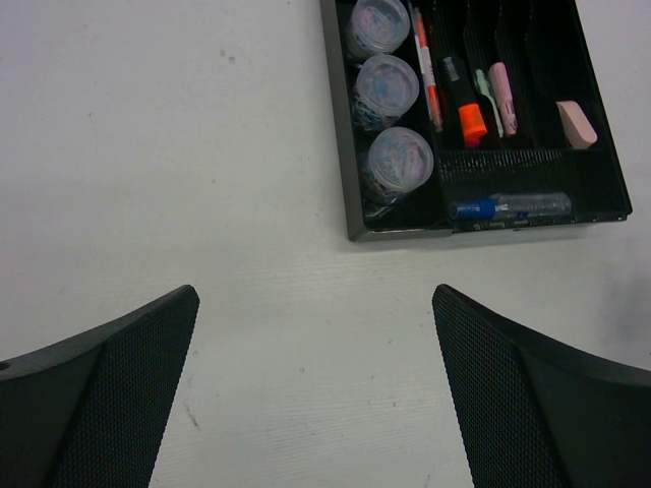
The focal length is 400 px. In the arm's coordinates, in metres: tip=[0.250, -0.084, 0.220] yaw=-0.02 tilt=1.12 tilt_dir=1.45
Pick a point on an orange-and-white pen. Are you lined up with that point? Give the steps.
Orange-and-white pen: pixel (427, 61)
Spot straight below the gripper: (268, 337)
Offset right in the picture ≈ 0.160 m
Offset up in the picture ≈ 0.300 m
Picture right, in the arm's axes = (cos(yaw), sin(yaw)) = (cos(-0.02), sin(-0.02)) = (1.000, -0.020)
Picture up, in the arm's axes = (-sin(yaw), cos(yaw)) = (0.020, 1.000)
Move = offset right × picture right + offset up × picture up = 0.160 × (1.000, -0.020) + 0.300 × (0.020, 1.000) = (0.166, 0.297) m
Target = tip + move = (0.250, -0.084) + (0.166, 0.297) = (0.416, 0.213) m
Distance to move = √(0.166² + 0.297²) = 0.340 m
Lined up (within 0.02 m)? 0.340 ≥ 0.02, so no
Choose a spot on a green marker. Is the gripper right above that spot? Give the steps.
Green marker: pixel (482, 83)
Spot straight below the gripper: (268, 337)
Offset right in the picture ≈ 0.224 m
Offset up in the picture ≈ 0.280 m
Picture right, in the arm's axes = (cos(yaw), sin(yaw)) = (cos(-0.02), sin(-0.02)) = (1.000, -0.020)
Picture up, in the arm's axes = (-sin(yaw), cos(yaw)) = (0.020, 1.000)
Move = offset right × picture right + offset up × picture up = 0.224 × (1.000, -0.020) + 0.280 × (0.020, 1.000) = (0.230, 0.276) m
Target = tip + move = (0.250, -0.084) + (0.230, 0.276) = (0.480, 0.192) m
Distance to move = √(0.230² + 0.276²) = 0.359 m
Lined up (within 0.02 m)? 0.359 ≥ 0.02, so no
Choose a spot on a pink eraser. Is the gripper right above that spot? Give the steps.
Pink eraser: pixel (577, 122)
Spot straight below the gripper: (268, 337)
Offset right in the picture ≈ 0.320 m
Offset up in the picture ≈ 0.230 m
Picture right, in the arm's axes = (cos(yaw), sin(yaw)) = (cos(-0.02), sin(-0.02)) = (1.000, -0.020)
Picture up, in the arm's axes = (-sin(yaw), cos(yaw)) = (0.020, 1.000)
Move = offset right × picture right + offset up × picture up = 0.320 × (1.000, -0.020) + 0.230 × (0.020, 1.000) = (0.325, 0.224) m
Target = tip + move = (0.250, -0.084) + (0.325, 0.224) = (0.575, 0.140) m
Distance to move = √(0.325² + 0.224²) = 0.395 m
Lined up (within 0.02 m)? 0.395 ≥ 0.02, so no
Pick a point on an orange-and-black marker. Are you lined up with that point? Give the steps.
Orange-and-black marker: pixel (471, 117)
Spot straight below the gripper: (268, 337)
Offset right in the picture ≈ 0.193 m
Offset up in the picture ≈ 0.220 m
Picture right, in the arm's axes = (cos(yaw), sin(yaw)) = (cos(-0.02), sin(-0.02)) = (1.000, -0.020)
Picture up, in the arm's axes = (-sin(yaw), cos(yaw)) = (0.020, 1.000)
Move = offset right × picture right + offset up × picture up = 0.193 × (1.000, -0.020) + 0.220 × (0.020, 1.000) = (0.197, 0.216) m
Target = tip + move = (0.250, -0.084) + (0.197, 0.216) = (0.447, 0.132) m
Distance to move = √(0.197² + 0.216²) = 0.292 m
Lined up (within 0.02 m)? 0.292 ≥ 0.02, so no
